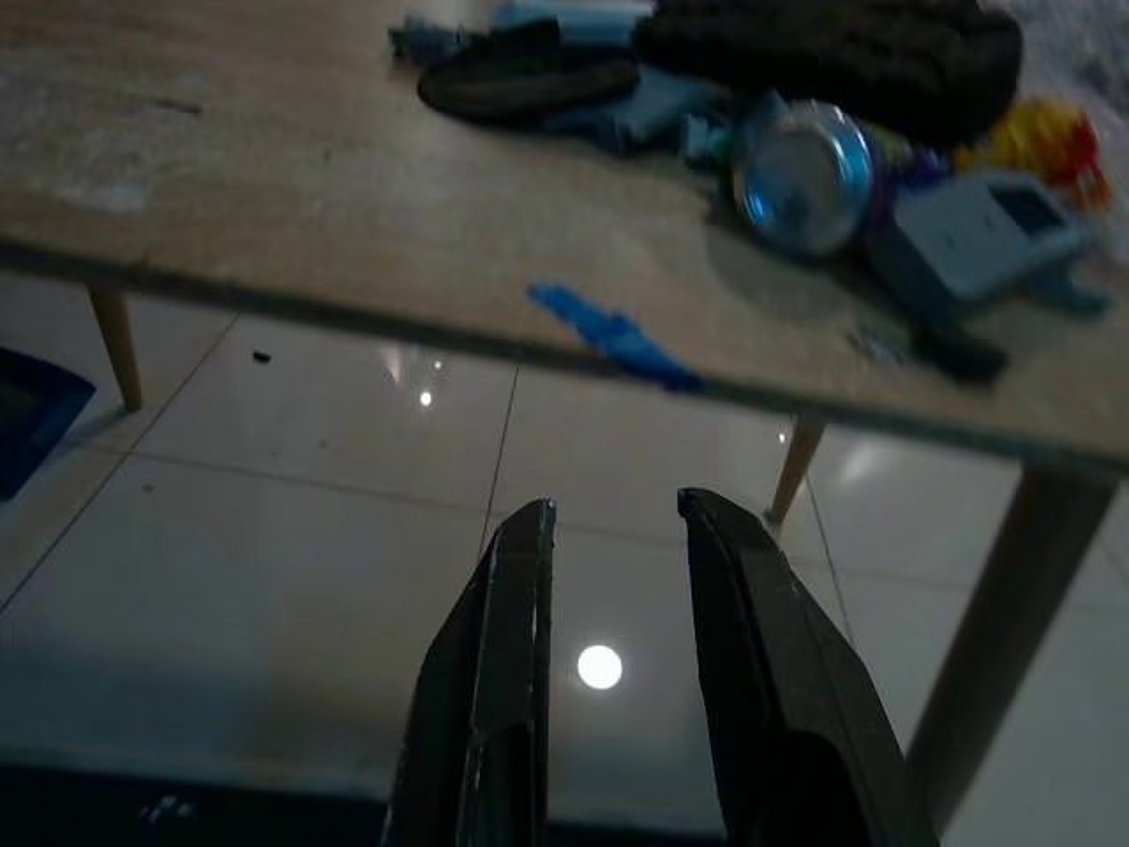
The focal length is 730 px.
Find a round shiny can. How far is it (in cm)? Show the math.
Pixel: (801, 163)
Endpoints: (782, 250), (822, 105)
Size in the image = √((822 - 782)² + (250 - 105)²) = 150 px
Actual size ≈ 7.1 cm
Depth = focal length · actual size / size in the image = 730 · 7.1 / 150 = 34.6 cm
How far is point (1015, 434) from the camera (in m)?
0.24
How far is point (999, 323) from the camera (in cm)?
29.6
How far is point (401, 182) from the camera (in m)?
0.31
